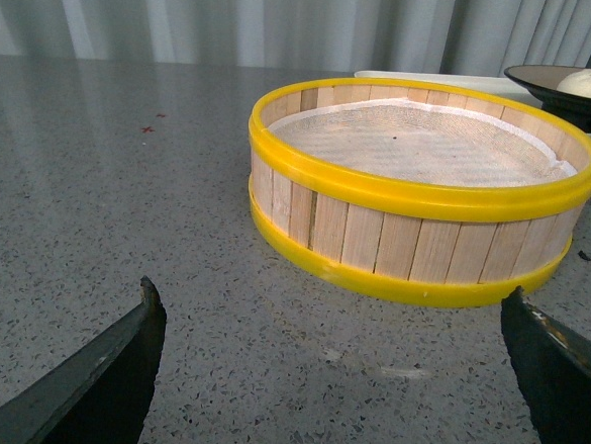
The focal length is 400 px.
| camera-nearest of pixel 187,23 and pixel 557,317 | pixel 557,317 |
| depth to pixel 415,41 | 69 centimeters |
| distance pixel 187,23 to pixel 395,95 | 47 centimeters |
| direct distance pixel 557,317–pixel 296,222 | 14 centimeters |
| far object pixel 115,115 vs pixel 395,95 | pixel 115,115 |
